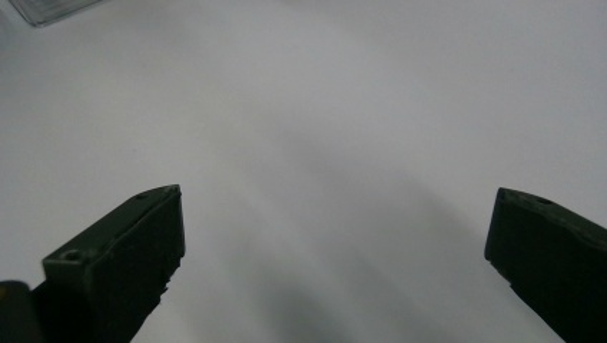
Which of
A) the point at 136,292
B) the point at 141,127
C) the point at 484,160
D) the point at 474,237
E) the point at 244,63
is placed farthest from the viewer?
the point at 244,63

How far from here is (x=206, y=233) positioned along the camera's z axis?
5.67 inches

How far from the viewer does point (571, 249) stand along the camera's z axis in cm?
6.6

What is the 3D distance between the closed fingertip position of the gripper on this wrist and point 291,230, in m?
0.040

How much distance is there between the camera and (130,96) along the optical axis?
0.195m

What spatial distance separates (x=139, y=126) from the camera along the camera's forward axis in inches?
7.13

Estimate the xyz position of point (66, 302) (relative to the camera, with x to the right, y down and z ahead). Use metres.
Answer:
(-0.042, 0.023, 0.055)

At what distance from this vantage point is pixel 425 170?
158 mm

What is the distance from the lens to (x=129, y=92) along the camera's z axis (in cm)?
19.7

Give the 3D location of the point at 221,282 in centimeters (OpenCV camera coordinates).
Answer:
(-3.5, 4.7, 13.2)

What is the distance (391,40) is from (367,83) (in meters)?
0.049

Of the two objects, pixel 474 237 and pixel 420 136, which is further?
pixel 420 136

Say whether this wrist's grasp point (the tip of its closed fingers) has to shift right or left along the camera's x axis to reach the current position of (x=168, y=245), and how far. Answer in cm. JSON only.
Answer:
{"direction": "left", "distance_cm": 4.4}

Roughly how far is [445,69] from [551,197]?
0.321 ft

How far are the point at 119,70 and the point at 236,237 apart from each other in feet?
0.498

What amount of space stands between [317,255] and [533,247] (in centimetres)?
8.2

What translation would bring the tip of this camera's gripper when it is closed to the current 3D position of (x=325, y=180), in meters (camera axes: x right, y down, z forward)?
(0.003, -0.002, 0.045)

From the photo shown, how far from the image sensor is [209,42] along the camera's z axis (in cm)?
22.2

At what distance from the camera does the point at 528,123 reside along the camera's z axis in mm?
172

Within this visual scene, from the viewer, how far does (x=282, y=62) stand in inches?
8.17

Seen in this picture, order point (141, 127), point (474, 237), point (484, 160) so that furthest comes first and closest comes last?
point (141, 127) > point (484, 160) > point (474, 237)

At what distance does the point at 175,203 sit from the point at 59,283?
3.3 centimetres

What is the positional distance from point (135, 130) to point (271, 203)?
0.095 m

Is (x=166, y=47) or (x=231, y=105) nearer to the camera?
(x=231, y=105)

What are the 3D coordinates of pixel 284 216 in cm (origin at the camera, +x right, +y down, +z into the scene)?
(-0.9, 2.1, 14.7)

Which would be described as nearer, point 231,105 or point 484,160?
point 484,160

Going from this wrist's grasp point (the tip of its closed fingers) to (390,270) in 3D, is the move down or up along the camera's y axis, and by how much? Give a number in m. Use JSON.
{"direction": "down", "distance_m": 0.036}
